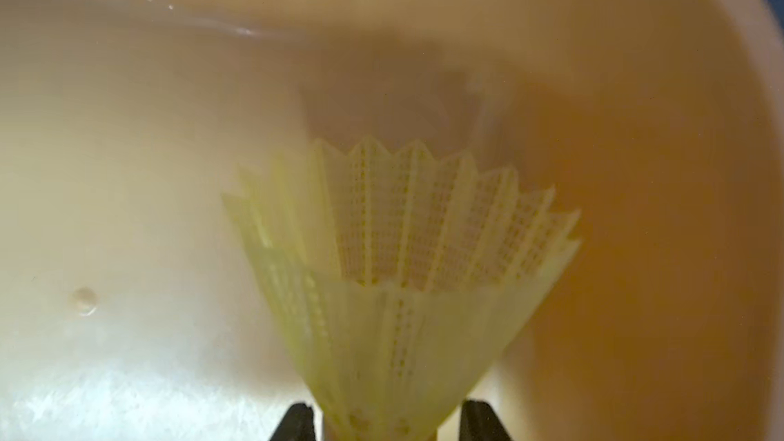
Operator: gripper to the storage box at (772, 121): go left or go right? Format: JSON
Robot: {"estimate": "right"}
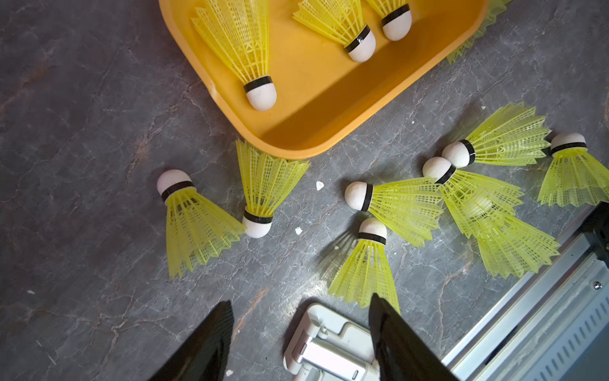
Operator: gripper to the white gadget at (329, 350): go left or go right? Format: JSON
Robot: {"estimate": "right"}
